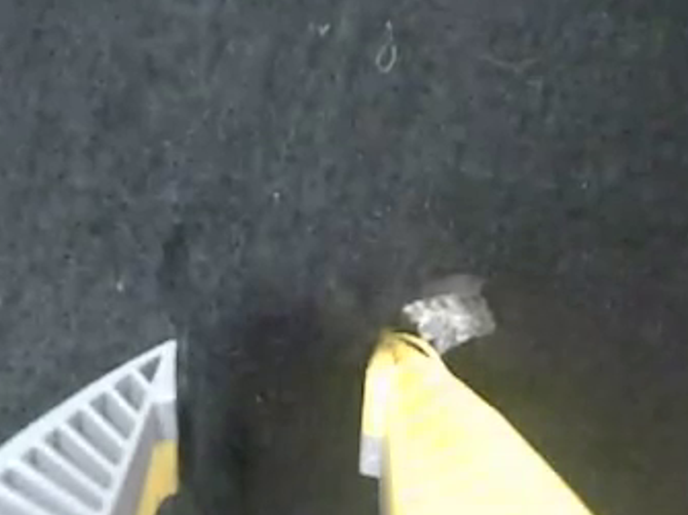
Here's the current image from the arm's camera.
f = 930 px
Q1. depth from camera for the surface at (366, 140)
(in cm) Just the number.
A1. 14.1

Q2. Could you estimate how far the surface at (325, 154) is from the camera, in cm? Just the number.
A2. 14.0

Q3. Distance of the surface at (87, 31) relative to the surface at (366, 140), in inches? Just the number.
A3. 1.8

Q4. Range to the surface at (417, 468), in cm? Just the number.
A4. 10.5

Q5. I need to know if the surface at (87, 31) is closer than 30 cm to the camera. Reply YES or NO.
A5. YES.

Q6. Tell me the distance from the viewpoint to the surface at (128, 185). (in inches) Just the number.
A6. 5.3

